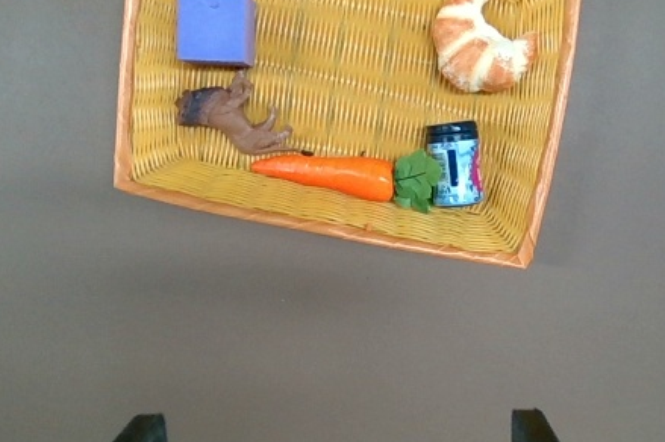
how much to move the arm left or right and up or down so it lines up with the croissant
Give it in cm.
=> Right by 10.3 cm, up by 14.9 cm.
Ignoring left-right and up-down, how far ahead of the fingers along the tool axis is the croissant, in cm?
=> Approx. 38.2 cm.
